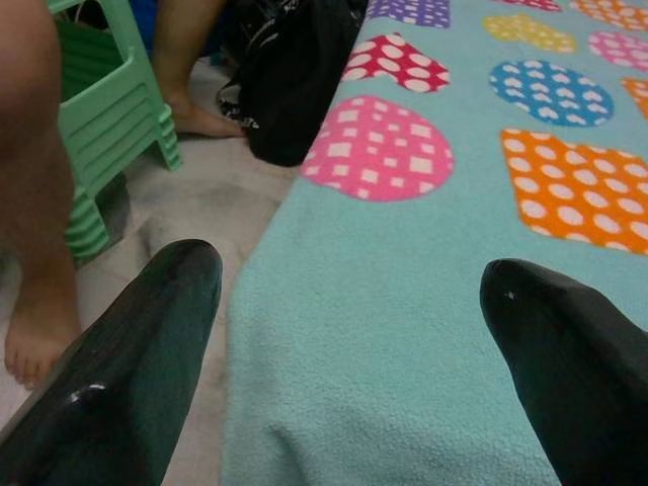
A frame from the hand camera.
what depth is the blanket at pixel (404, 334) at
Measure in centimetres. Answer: roughly 22.0 cm
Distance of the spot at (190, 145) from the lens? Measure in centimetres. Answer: roughly 97.9 cm
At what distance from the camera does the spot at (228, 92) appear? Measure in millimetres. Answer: roughly 1059 mm
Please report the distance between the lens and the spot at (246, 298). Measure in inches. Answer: roughly 9.0 in
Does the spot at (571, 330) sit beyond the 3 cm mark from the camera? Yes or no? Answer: yes
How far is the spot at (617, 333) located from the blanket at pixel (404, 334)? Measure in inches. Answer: roughly 6.3 in
